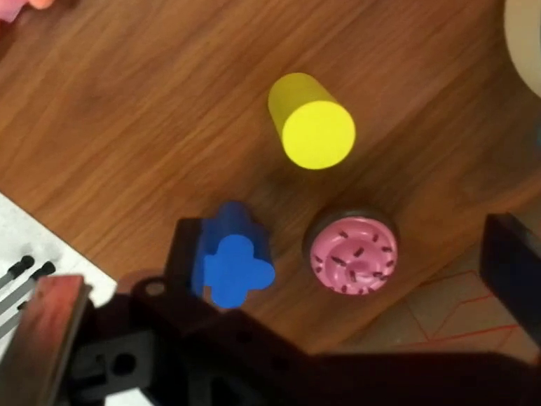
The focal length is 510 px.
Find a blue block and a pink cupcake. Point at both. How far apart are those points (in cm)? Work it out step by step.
Blue block: at (238, 271), depth ~ 25.6 cm
Pink cupcake: at (354, 254), depth ~ 24.7 cm
Offset across the image ~ 5.7 cm
Depth offset = 25.6 - 24.7 = 0.9 cm
Straight-line distance = sqrt(offset across the image**2 + depth offset**2) = sqrt(5.7**2 + 0.9**2) = 5.8 cm
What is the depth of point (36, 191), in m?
0.28
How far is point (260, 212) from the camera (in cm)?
29.3
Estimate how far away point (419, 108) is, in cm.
27.3
